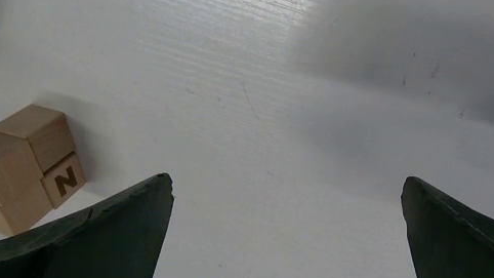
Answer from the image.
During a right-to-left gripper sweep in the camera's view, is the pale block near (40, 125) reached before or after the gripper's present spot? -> after
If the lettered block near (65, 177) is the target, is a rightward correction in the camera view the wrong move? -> yes
